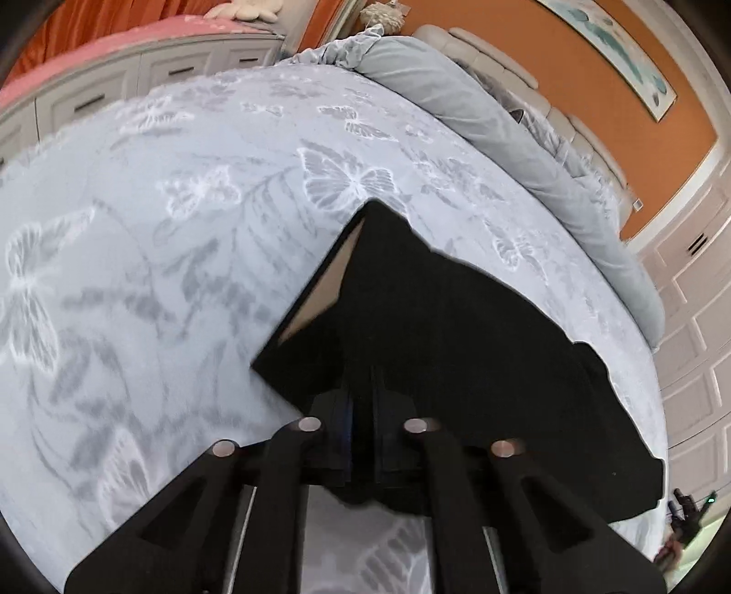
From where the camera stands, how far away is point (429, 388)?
165mm

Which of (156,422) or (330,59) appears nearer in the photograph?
(156,422)

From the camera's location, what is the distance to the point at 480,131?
2.237 feet

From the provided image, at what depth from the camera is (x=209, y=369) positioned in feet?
0.419

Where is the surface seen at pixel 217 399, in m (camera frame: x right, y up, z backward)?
(-0.074, -0.052, -0.122)

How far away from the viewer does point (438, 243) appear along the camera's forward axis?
284 mm

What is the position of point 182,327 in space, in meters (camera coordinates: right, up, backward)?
(-0.100, -0.017, -0.131)

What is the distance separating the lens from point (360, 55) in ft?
2.042

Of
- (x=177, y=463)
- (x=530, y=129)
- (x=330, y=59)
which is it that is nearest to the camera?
(x=177, y=463)

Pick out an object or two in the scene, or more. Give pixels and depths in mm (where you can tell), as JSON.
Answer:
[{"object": "pale blue butterfly-print cover", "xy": [183, 228], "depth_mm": 162}, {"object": "orange wall", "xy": [570, 82]}]

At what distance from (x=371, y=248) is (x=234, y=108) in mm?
291

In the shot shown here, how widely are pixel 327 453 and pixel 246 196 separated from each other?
7.84 inches

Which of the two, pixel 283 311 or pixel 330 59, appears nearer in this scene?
pixel 283 311

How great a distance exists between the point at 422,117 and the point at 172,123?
0.620m

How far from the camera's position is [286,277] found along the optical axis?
18.0cm

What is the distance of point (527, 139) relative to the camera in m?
0.695

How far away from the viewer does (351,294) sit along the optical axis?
0.536 ft

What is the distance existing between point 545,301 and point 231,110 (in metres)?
0.498
